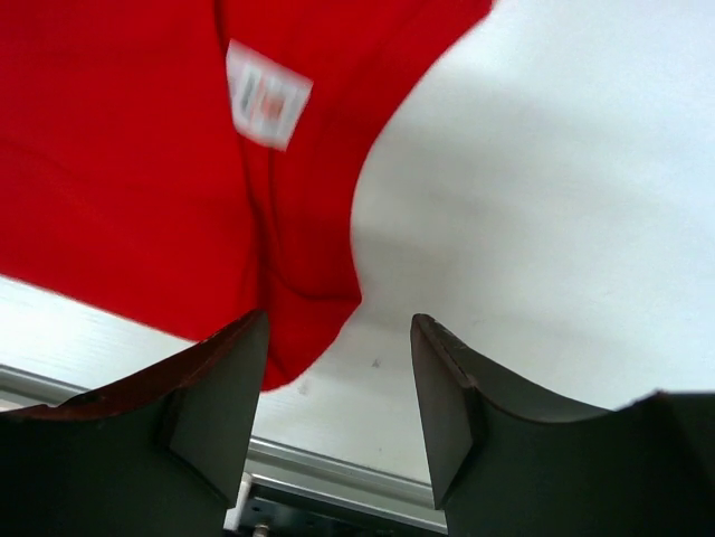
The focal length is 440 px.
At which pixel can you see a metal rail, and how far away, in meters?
[335,472], 0.290 meters

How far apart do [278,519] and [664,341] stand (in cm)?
25.9

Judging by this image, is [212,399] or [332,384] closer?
[212,399]

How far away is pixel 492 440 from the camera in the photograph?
0.067 m

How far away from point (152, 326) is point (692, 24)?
25.3 centimetres

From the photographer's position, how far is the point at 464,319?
0.672 feet

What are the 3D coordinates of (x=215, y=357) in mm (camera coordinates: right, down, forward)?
(-33, 19, 101)

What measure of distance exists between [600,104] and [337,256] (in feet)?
0.370

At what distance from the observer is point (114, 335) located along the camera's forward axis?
0.240 m

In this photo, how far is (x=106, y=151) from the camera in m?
0.181

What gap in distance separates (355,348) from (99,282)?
0.441ft

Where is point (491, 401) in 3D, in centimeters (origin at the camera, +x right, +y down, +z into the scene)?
(2.3, 2.2, 7.5)

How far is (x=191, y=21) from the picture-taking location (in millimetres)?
148

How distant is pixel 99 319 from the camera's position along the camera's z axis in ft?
0.771

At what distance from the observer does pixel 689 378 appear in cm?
20.2

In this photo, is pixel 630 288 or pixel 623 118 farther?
pixel 630 288

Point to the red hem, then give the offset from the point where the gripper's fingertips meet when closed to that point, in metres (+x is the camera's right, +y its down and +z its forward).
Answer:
[302, 326], offset (-0.021, 0.008, 0.063)

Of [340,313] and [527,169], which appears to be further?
[340,313]

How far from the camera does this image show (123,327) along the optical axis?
9.28 inches
